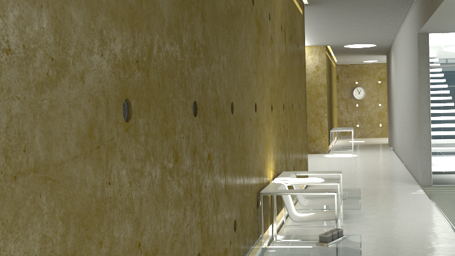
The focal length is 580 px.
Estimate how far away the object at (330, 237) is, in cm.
486.6
